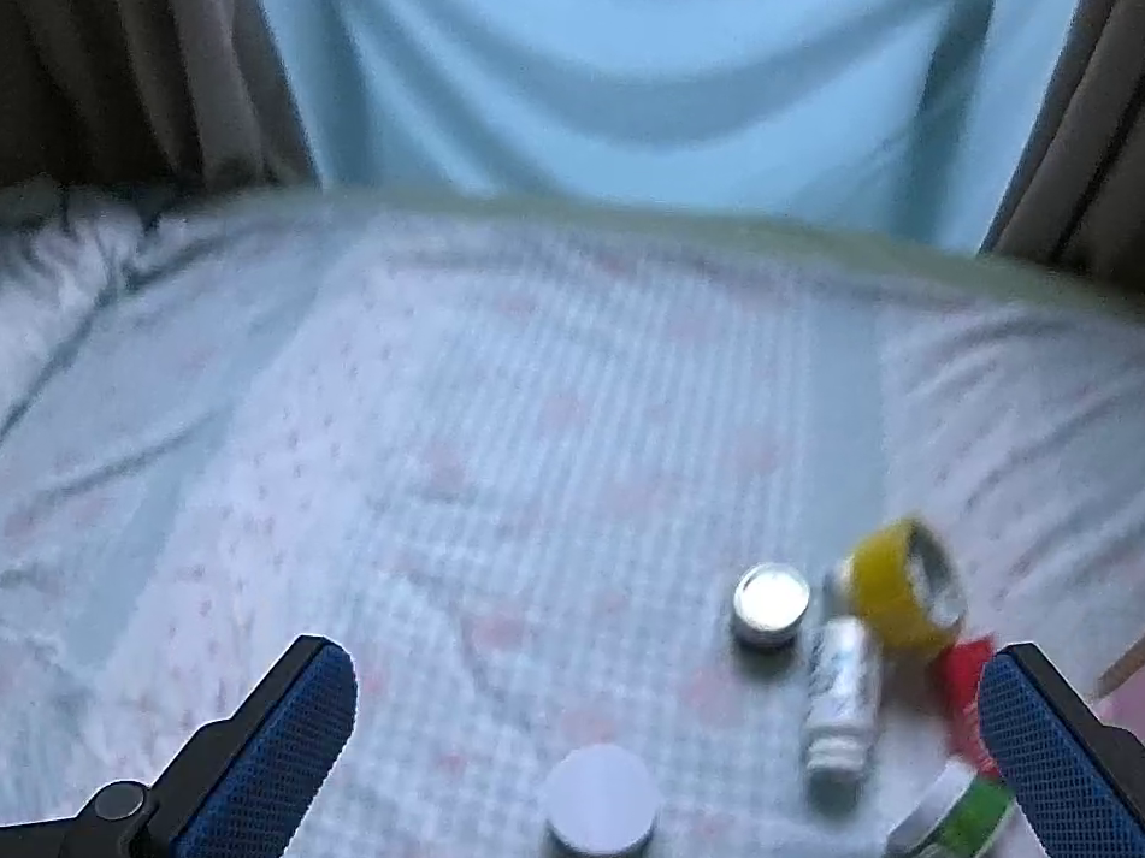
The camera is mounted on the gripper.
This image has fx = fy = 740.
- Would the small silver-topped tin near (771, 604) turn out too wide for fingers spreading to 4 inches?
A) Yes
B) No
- B) No
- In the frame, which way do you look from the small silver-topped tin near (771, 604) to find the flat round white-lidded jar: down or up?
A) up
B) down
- B) down
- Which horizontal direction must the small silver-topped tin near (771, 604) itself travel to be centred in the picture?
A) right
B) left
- B) left
